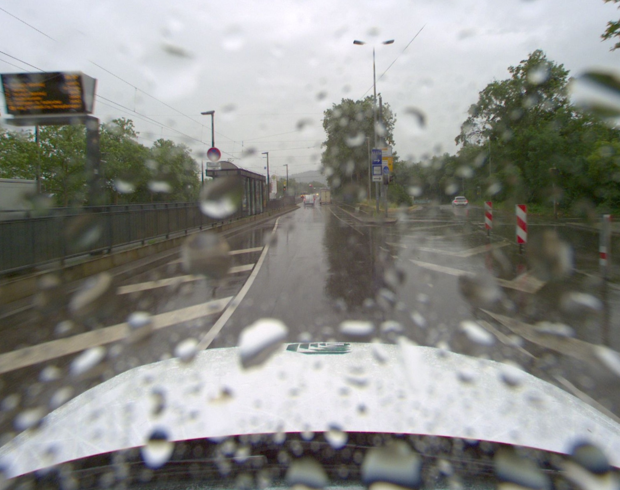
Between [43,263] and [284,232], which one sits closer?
[43,263]

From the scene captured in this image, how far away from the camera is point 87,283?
6541 millimetres

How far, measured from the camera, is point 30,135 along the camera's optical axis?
122 feet

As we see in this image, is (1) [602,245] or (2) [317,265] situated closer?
(1) [602,245]

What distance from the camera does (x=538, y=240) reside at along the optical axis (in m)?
9.94

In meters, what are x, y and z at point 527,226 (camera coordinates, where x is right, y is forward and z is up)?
(5.61, 9.96, 0.50)

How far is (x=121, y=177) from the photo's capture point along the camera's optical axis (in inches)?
2225

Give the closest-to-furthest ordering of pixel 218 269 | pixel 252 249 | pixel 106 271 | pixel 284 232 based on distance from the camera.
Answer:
pixel 106 271, pixel 218 269, pixel 252 249, pixel 284 232

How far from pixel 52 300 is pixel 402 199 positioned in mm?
64145

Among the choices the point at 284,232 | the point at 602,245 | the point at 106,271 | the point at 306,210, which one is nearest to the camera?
the point at 602,245

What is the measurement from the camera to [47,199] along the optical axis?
6044cm

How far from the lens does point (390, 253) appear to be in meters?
41.4

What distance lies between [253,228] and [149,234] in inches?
362

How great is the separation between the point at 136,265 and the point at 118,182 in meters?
56.3

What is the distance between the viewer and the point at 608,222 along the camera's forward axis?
6.10m

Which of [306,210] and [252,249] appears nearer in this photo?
[252,249]

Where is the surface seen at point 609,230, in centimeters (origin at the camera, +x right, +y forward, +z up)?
(468, 603, 24)

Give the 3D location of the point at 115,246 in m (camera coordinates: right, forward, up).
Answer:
(-4.06, 8.22, 0.01)

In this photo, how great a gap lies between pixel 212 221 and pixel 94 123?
25.1 feet

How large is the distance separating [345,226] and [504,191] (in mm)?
25146

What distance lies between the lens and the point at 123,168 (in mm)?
53030

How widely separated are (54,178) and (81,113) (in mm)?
43654

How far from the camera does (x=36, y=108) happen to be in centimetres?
741
